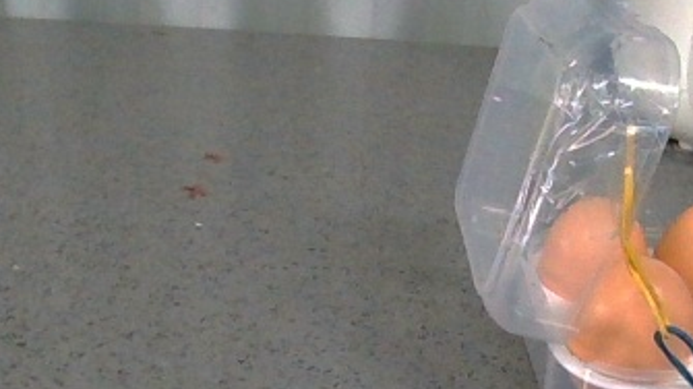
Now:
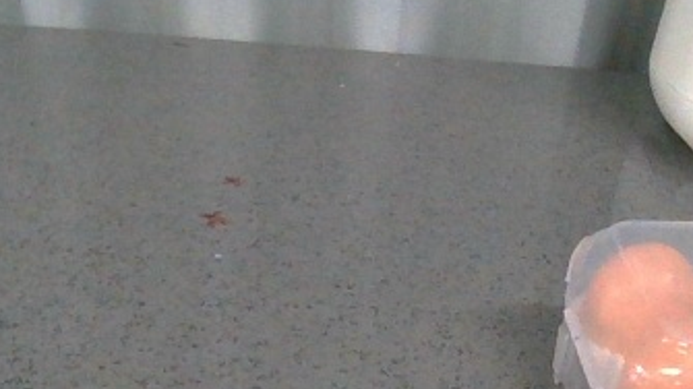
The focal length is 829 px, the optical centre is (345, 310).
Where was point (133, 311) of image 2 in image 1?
[118, 274]
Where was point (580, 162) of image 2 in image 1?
hidden
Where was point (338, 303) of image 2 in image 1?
[312, 264]
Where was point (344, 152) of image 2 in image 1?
[319, 130]
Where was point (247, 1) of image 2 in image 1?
out of view
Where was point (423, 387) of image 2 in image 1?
[390, 336]
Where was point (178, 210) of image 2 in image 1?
[160, 184]
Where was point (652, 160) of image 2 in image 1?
hidden
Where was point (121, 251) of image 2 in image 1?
[106, 221]
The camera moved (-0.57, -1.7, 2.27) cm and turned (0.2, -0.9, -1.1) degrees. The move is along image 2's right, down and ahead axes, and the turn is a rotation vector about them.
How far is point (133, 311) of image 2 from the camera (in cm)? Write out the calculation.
Same point in image 1: (118, 274)
Lens distortion: small
With the camera's turn undone = (118, 274) rotated by (-0.2, 0.9, 1.1) degrees = (133, 273)
Shift in y = 273 - 311 = -38 px
Pixels from centre = 273 - 310 = -37 px
Depth = (focal length × move down - pixels from centre × move ahead) / shift = (829 × (-1.7) - (-37) × 2.27) / (-38) = (-1409.3 - (-83.99)) / (-38) = -1325.31 / (-38) = 34.9 cm
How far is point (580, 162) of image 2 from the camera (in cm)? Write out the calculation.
Same point in image 1: hidden, so can't triangulate
Estimated depth ≈ 51.7 cm
